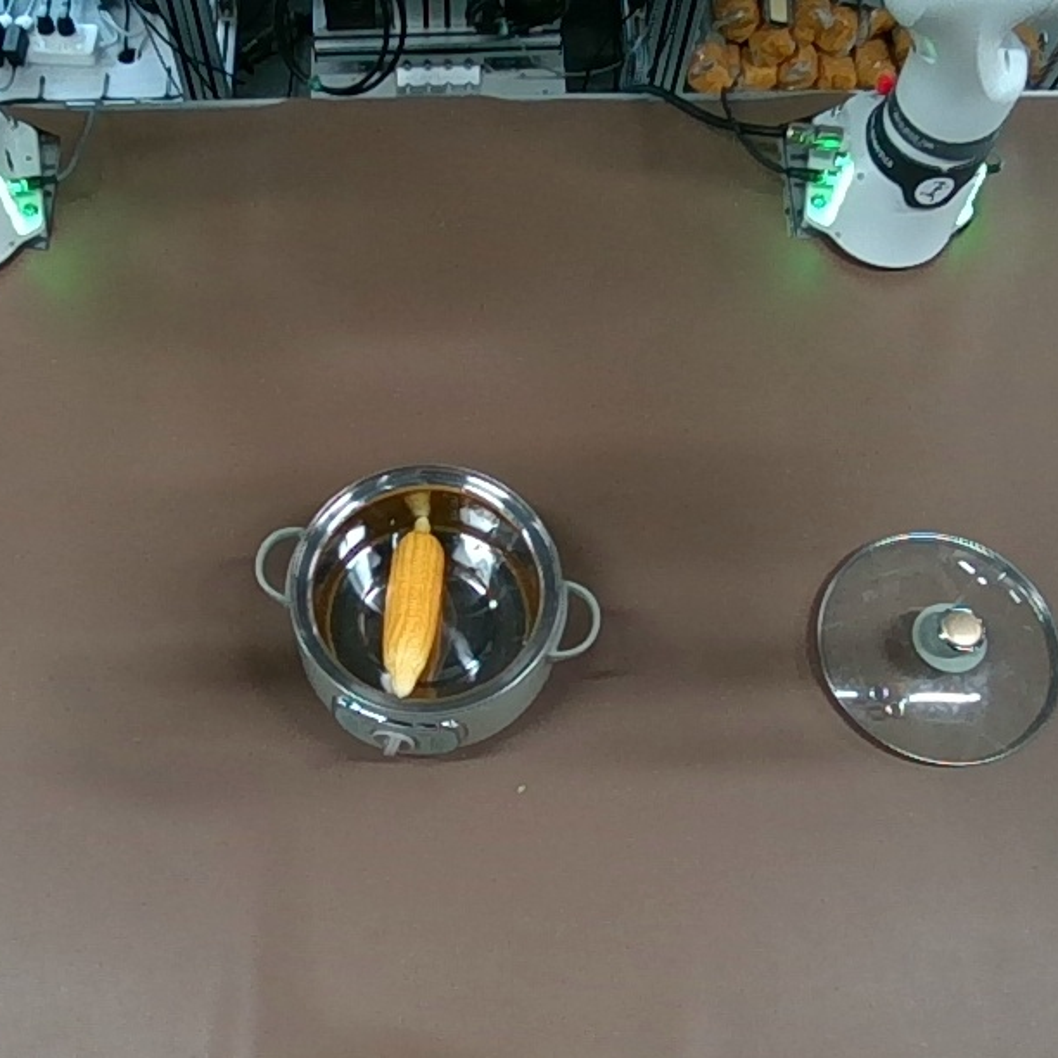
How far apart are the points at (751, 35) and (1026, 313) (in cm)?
116.9
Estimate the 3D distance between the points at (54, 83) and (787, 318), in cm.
169.3
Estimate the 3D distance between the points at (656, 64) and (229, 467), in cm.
140.2
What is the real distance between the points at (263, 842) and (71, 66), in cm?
187.3
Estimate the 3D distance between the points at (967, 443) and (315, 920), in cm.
82.1
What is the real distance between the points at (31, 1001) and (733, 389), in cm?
91.9
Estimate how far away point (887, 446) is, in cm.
118.3
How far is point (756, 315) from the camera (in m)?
1.24
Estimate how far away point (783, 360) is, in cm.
122.4
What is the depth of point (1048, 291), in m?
1.25
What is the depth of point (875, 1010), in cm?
99.3
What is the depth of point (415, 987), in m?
1.01
